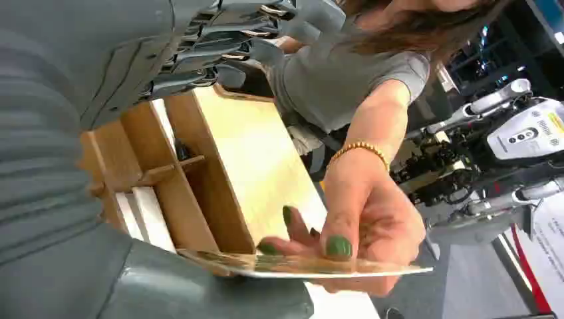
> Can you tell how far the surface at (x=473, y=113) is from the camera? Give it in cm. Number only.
180.2
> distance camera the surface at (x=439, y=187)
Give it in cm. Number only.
193.3
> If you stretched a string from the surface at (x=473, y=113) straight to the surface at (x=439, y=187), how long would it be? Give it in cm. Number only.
51.3
